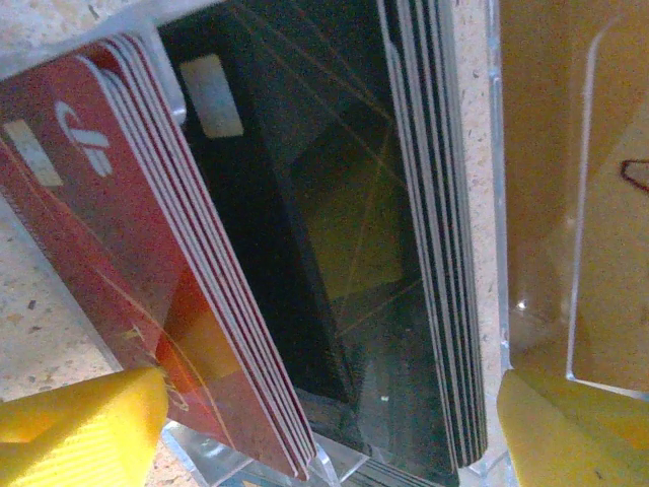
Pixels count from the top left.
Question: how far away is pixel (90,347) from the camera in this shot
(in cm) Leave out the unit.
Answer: 10.1

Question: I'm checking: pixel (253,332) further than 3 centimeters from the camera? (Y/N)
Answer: Y

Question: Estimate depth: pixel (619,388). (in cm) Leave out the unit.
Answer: 7.9

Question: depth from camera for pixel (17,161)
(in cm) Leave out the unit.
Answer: 6.8

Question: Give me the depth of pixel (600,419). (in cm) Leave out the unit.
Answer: 6.6

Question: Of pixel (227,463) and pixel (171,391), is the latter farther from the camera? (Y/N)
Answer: N

